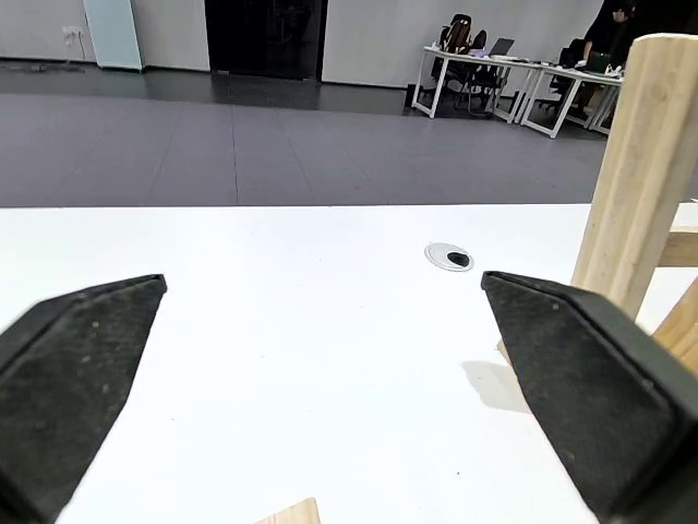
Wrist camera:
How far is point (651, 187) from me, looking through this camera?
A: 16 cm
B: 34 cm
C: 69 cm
A: 16 cm

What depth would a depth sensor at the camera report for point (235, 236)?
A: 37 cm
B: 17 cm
A: 37 cm

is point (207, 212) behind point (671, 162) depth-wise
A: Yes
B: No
A: Yes

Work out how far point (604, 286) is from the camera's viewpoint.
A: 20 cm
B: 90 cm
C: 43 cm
A: 20 cm

